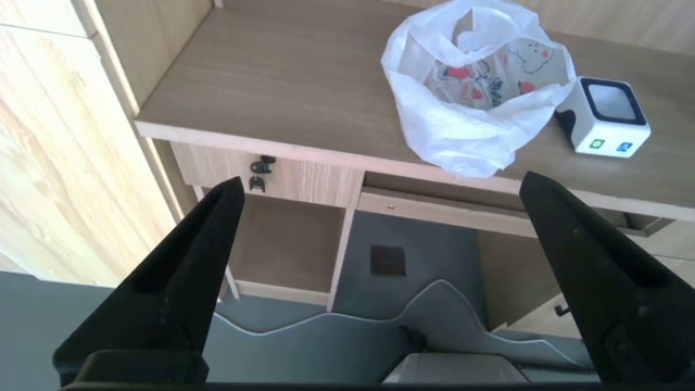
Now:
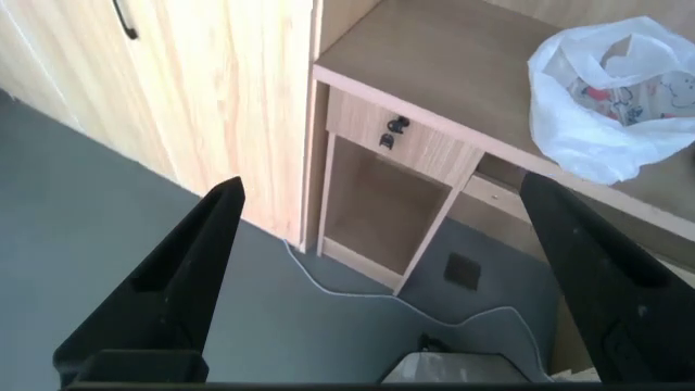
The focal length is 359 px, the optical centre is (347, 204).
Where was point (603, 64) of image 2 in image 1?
[455, 42]
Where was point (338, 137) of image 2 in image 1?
[204, 188]
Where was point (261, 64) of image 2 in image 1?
[68, 133]
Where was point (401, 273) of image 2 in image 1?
[327, 291]
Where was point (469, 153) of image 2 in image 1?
[350, 175]
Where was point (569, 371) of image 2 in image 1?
[505, 324]
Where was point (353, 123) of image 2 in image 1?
[214, 172]
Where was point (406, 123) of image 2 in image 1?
[272, 160]
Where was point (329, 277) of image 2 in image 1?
[255, 317]
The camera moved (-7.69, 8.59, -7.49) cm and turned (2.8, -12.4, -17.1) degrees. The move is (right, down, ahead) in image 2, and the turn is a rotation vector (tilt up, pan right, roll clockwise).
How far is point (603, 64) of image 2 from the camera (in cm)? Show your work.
In image 1: (455, 42)
Lens distortion: small
Corrected for the turn = (455, 42) rotated by (-2.8, 12.4, 17.1) degrees = (589, 100)
Shift in y = 100 − 64 = 36 px
Pixels from centre = 100 − 204 = -104 px
Depth = (focal length × move down − pixels from centre × move ahead) ÷ shift = (359 × 8.59 − (-104) × (-7.49)) ÷ 36 = (3083.81 − 778.96) ÷ 36 = 2304.85 ÷ 36 = 64.0 cm
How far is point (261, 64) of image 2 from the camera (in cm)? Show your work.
In image 1: (68, 133)
Lens distortion: small
Corrected for the turn = (68, 133) rotated by (-2.8, 12.4, 17.1) degrees = (203, 100)
Shift in x = 203 − 261 = -58 px
Pixels from centre = 203 − 347 = -144 px
Depth = (focal length × move right − pixels from centre × move ahead) ÷ shift = (359 × (-7.69) − (-144) × (-7.49)) ÷ (-58) = (-2760.71 − 1078.56) ÷ (-58) = -3839.27 ÷ (-58) = 66.2 cm
